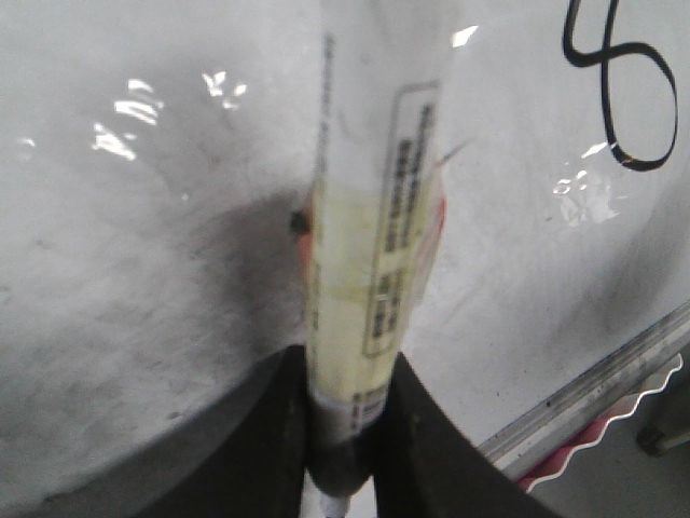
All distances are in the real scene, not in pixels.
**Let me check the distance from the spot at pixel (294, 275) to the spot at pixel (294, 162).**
Roughly 1.0 inches.

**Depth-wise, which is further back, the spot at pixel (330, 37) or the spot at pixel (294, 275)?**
I'd go with the spot at pixel (294, 275).

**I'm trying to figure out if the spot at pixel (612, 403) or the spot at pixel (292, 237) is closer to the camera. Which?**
Should be the spot at pixel (292, 237).

